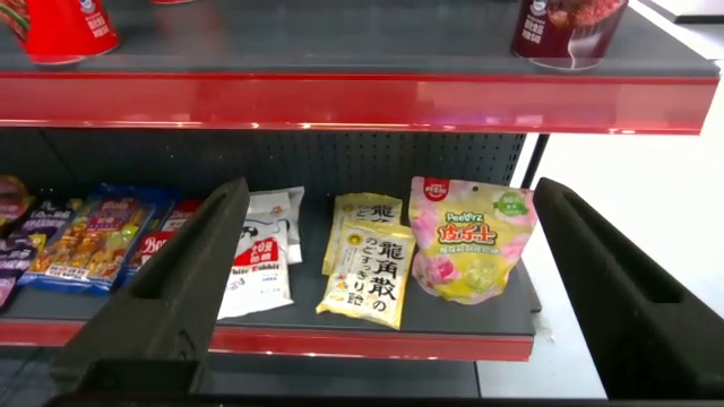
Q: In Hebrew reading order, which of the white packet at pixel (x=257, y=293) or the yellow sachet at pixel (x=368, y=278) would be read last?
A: the white packet
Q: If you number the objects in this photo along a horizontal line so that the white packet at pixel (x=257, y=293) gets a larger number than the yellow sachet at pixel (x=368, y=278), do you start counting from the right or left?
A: right
